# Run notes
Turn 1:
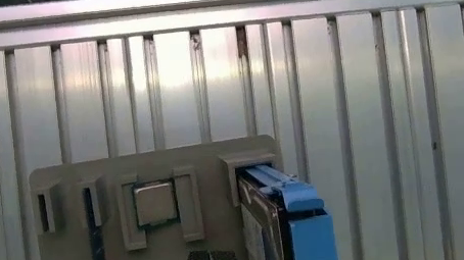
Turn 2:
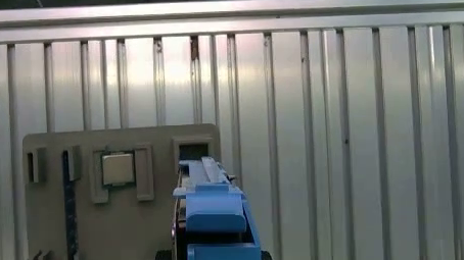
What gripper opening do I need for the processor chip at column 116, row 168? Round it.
3cm
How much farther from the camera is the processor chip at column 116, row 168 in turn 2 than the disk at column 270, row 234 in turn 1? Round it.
21cm
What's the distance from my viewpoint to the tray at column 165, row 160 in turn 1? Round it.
34cm
